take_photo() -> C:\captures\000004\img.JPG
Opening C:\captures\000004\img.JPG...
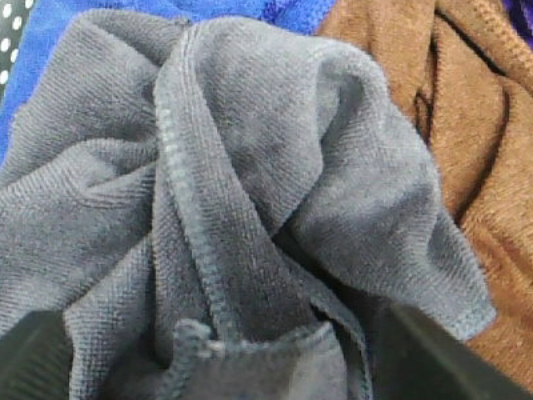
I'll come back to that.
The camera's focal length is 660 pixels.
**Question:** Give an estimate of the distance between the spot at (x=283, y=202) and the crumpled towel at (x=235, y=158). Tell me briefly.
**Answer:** roughly 0.7 in

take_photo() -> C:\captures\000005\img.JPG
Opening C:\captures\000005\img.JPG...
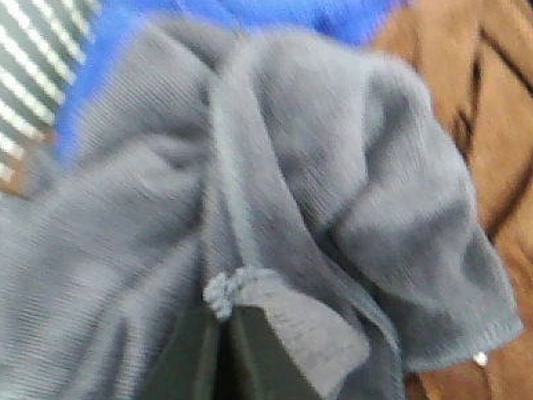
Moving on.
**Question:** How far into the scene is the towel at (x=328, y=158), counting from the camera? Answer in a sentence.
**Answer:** The camera is 7.7 in from the towel at (x=328, y=158).

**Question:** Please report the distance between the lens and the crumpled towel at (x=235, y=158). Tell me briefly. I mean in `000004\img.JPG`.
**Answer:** 7.3 in from the camera.

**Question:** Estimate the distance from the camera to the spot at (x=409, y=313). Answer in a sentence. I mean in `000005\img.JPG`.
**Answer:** I'd estimate 8.3 in.

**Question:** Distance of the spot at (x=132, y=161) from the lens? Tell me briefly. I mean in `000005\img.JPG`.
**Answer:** Approximately 7.7 in.

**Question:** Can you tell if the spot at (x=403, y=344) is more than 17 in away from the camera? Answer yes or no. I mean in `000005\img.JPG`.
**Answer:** No

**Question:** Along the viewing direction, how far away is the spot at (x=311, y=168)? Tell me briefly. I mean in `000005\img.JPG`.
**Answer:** Maybe 7.8 in.

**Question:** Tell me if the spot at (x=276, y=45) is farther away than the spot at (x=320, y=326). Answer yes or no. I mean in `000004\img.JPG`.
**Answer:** Yes

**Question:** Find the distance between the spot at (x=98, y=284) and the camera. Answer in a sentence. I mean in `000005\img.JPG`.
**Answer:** It's roughly 8.2 in from the lens.

